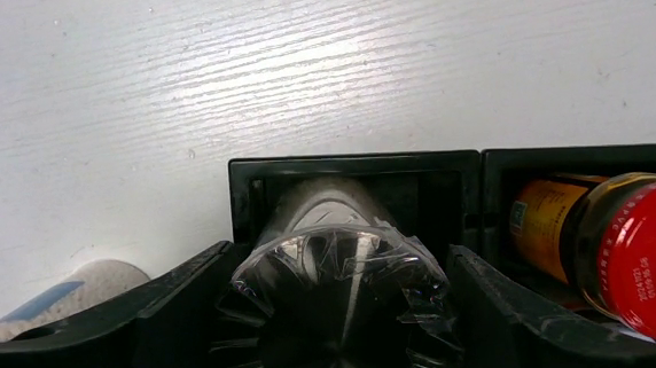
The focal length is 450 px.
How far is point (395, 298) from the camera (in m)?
0.13
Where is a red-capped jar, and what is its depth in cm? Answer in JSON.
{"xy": [640, 240], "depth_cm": 17.0}
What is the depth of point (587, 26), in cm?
29.6
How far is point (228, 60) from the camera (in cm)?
27.1
